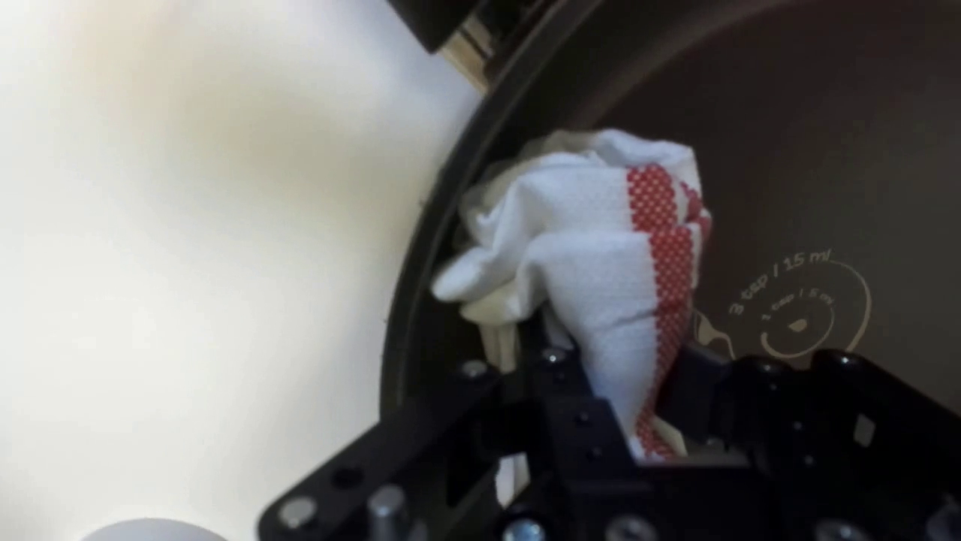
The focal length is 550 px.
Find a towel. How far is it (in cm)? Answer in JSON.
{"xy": [601, 248], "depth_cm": 13.0}
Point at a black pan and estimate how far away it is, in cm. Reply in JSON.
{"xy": [788, 165], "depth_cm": 20.1}
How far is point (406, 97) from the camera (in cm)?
17.6
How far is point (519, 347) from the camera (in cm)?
14.5
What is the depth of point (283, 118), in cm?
17.5
